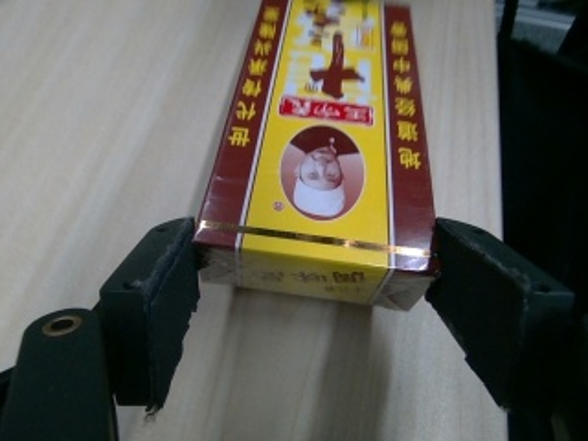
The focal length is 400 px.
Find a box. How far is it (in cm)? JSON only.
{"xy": [315, 217], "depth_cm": 9.1}
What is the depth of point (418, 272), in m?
0.087
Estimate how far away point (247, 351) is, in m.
0.123
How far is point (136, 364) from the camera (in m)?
0.068
